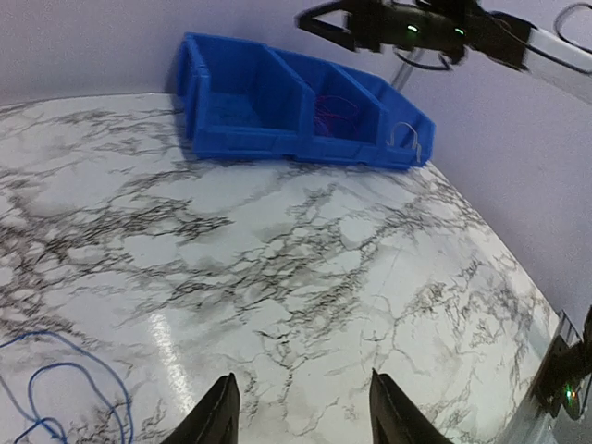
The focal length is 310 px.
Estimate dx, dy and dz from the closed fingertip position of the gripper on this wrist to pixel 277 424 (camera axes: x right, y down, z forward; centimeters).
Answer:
(-2.1, 10.5, 12.5)

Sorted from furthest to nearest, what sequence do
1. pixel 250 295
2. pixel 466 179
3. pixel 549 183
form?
1. pixel 466 179
2. pixel 549 183
3. pixel 250 295

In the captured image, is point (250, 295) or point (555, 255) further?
point (555, 255)

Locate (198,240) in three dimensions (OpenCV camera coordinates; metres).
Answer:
(-0.108, 0.013, 0.314)

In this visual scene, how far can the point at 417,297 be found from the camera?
1.233ft

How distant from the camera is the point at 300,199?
42.0 centimetres

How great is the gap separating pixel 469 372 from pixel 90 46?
0.729 metres

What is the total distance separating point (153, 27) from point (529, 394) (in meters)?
0.820

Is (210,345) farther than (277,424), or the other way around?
(210,345)

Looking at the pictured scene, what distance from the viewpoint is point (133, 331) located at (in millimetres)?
225

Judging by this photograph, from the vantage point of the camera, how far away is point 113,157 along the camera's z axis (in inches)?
13.47

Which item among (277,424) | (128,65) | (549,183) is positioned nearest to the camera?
(277,424)

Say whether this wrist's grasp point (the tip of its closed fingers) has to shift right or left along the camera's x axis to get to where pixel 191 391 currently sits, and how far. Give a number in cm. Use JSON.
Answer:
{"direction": "left", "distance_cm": 8.7}

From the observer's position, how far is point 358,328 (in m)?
0.312

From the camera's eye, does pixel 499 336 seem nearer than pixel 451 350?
No

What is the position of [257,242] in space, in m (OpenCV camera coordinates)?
(-0.049, 0.016, 0.341)

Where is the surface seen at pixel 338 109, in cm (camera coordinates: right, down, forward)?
(6.9, -22.7, 56.8)

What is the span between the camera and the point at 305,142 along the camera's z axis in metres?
0.431

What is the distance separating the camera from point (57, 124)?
1.114 feet

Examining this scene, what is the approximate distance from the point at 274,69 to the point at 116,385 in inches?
18.69

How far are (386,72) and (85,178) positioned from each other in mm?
756

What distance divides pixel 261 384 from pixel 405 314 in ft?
0.642

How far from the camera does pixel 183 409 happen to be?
0.200 m

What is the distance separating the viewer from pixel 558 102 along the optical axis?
18.66 inches

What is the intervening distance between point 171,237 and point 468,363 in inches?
14.96

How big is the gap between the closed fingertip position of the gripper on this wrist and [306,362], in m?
0.186

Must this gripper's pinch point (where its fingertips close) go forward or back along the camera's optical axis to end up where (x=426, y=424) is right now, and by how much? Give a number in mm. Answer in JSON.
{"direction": "back", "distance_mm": 33}
